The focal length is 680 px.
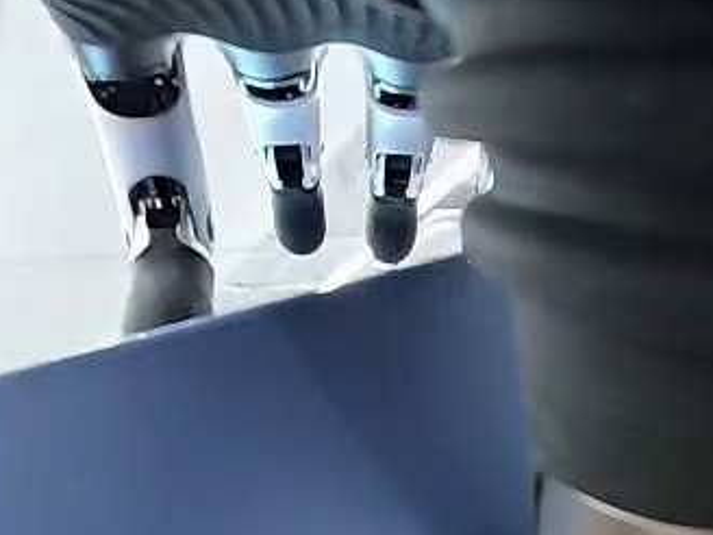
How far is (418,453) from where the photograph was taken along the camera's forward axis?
0.315 ft

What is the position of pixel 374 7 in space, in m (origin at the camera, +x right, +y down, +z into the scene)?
(0.002, -0.028, 0.083)

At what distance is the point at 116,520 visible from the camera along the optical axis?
0.268 feet

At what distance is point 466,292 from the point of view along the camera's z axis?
0.11m

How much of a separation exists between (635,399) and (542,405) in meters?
0.01

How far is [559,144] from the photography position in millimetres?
61

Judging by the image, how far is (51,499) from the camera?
0.265 feet

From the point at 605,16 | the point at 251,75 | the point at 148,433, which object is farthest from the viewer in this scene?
the point at 251,75

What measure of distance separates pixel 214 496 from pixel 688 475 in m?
0.06

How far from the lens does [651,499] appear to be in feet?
0.21

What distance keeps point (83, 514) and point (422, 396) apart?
49 mm

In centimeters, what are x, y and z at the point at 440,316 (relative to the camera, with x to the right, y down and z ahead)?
(1.3, 0.8, 10.6)

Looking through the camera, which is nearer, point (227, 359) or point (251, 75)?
point (227, 359)

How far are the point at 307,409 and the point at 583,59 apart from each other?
5.7 cm

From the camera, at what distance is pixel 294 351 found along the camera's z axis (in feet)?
0.32

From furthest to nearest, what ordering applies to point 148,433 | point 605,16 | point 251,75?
point 251,75 > point 148,433 > point 605,16

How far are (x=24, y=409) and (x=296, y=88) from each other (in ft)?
0.31

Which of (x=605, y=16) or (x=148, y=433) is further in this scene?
(x=148, y=433)

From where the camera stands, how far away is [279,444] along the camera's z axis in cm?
9.1

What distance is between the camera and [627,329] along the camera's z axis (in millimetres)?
61

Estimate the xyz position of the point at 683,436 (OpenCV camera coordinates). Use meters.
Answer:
(0.030, 0.015, 0.062)

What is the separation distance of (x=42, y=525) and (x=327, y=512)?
0.04 meters

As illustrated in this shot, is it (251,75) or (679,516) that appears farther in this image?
(251,75)
